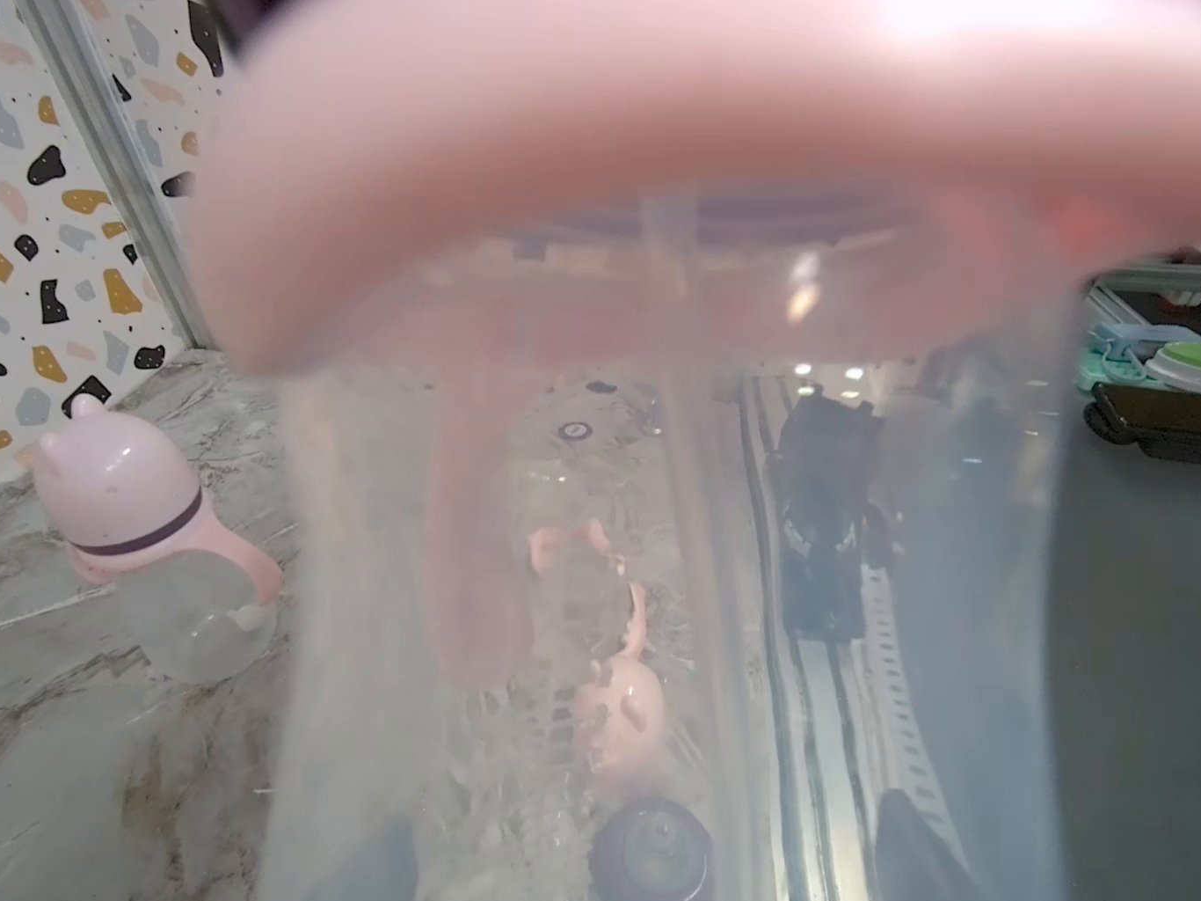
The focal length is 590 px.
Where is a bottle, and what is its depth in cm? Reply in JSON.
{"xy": [124, 498], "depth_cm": 31.8}
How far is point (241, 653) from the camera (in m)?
0.425
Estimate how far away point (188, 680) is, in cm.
41.6
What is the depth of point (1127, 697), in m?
0.428
